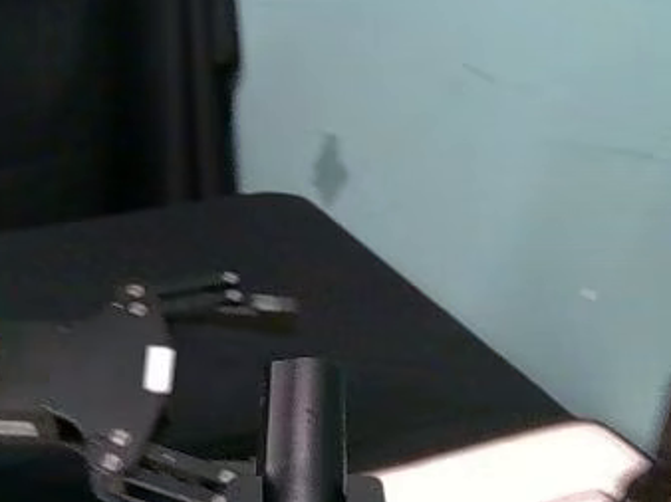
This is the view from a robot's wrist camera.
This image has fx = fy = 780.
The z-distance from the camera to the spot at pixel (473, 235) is 57.6 centimeters.
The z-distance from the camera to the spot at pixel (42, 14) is 87.8 centimeters.
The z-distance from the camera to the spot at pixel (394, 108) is 64.6 centimeters.
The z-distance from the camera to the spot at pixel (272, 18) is 82.7 centimeters.
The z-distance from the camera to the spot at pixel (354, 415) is 49.4 centimeters.
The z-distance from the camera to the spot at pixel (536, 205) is 51.4 centimeters.
